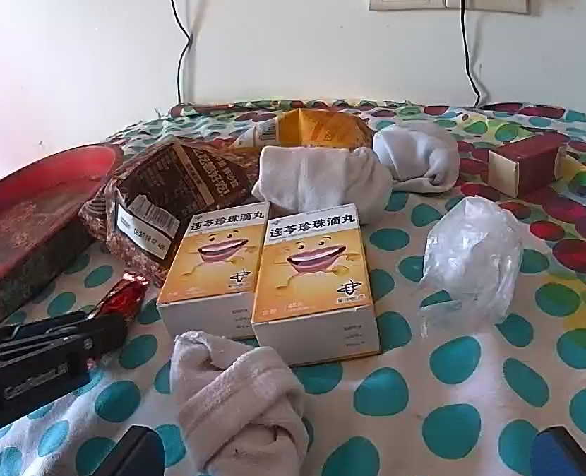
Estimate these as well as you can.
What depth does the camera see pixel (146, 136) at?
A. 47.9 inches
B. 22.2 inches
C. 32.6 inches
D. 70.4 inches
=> B
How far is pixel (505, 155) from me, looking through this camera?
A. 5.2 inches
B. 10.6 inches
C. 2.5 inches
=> B
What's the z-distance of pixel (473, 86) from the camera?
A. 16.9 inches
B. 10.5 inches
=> A
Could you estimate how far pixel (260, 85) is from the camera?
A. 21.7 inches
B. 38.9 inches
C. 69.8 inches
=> A
